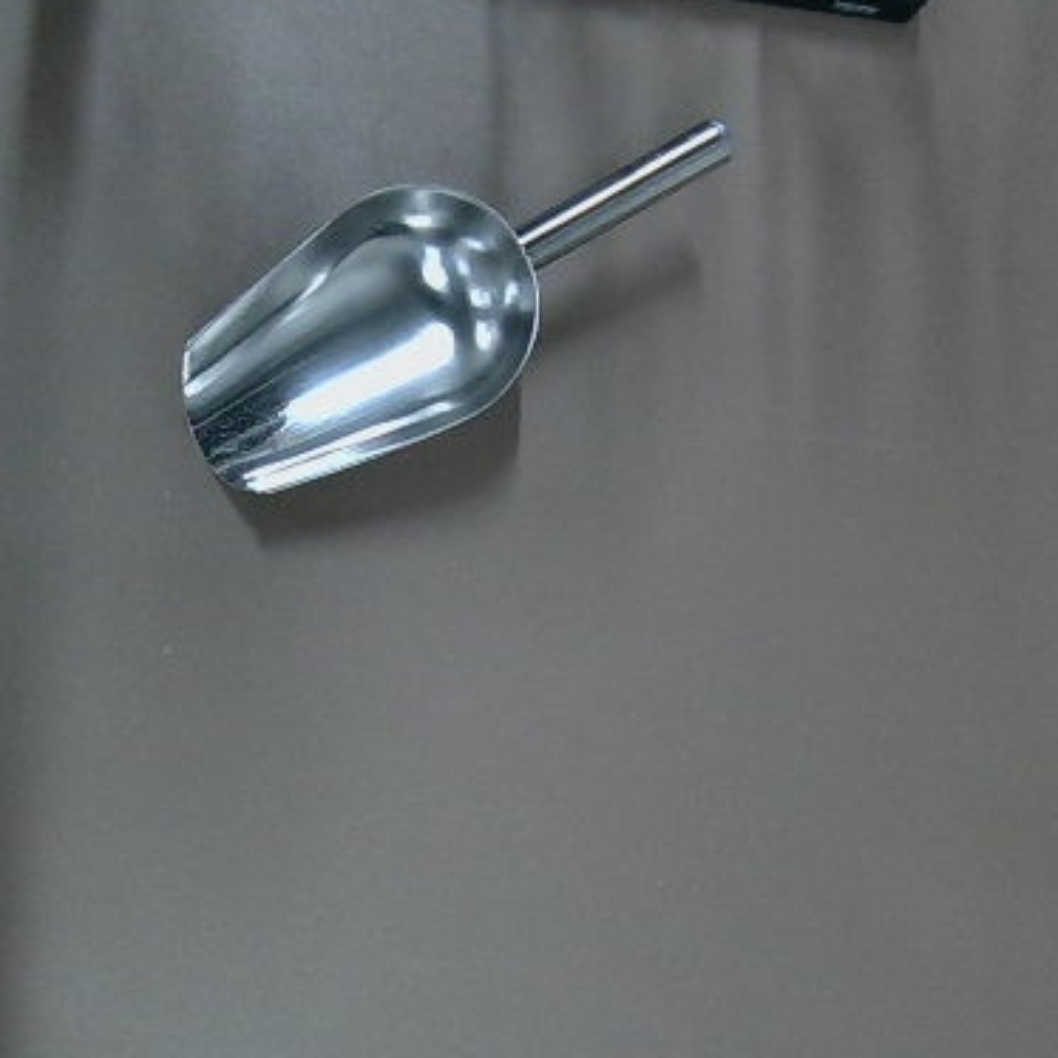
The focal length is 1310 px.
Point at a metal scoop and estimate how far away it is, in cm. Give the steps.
Location: (395, 324)
Opposite edges: (417, 187), (506, 390)
Span in the image = sqrt((506 - 417)**2 + (390 - 187)**2) = 222 px
True span ~ 8.7 cm
Distance = focal length * true span / span in the image = 1310 * 8.7 / 222 = 51.3 cm
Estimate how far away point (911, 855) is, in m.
0.539
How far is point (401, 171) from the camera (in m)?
0.558
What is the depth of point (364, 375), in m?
0.519
